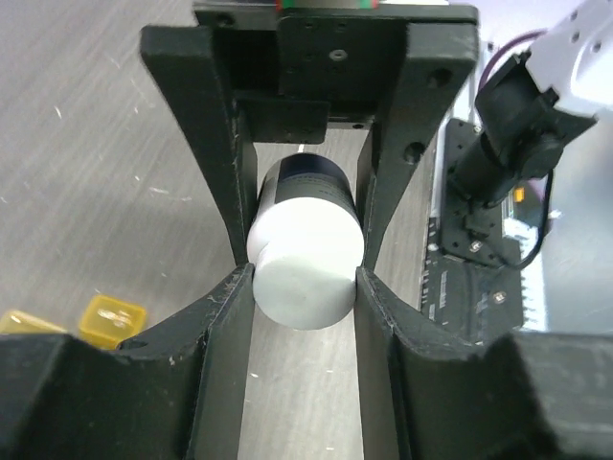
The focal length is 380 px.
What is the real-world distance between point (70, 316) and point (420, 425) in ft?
0.987

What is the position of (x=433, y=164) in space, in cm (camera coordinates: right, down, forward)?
(15.0, -8.0, 44.4)

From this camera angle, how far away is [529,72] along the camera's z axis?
12.04 inches

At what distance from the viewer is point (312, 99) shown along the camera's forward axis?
0.499 feet

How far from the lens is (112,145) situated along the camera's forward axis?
36.5 cm

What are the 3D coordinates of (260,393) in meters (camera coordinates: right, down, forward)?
(-0.036, 0.124, 0.287)

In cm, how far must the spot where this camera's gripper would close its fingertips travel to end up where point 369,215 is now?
3.9

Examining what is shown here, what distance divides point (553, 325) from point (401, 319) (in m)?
0.359

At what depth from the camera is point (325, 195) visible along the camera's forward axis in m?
0.155

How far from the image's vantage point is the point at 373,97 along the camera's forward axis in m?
0.149

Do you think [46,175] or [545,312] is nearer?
[46,175]

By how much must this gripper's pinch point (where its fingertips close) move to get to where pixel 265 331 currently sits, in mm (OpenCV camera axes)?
(-32, 65, 161)

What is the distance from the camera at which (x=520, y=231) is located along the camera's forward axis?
16.47 inches

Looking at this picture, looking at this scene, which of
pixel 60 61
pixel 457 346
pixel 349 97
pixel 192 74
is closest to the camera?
pixel 457 346

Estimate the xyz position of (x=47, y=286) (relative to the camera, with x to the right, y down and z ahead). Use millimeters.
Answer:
(-204, 43, 292)

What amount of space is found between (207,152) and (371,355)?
93mm

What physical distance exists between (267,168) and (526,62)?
24.7 cm

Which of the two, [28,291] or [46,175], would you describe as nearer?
[28,291]

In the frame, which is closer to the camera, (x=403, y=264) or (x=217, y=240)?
(x=217, y=240)

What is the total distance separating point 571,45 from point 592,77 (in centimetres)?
2.8

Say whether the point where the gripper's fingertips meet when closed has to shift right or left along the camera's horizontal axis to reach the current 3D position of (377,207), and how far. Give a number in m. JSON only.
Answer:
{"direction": "right", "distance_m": 0.032}

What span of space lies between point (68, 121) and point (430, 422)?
0.423 meters

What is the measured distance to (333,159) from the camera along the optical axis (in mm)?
413

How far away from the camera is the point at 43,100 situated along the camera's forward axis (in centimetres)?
37.2

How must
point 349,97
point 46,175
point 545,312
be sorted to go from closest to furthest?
point 349,97
point 46,175
point 545,312

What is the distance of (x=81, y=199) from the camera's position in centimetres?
33.1

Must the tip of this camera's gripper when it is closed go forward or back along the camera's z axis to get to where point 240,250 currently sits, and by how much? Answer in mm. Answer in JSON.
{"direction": "forward", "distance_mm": 20}
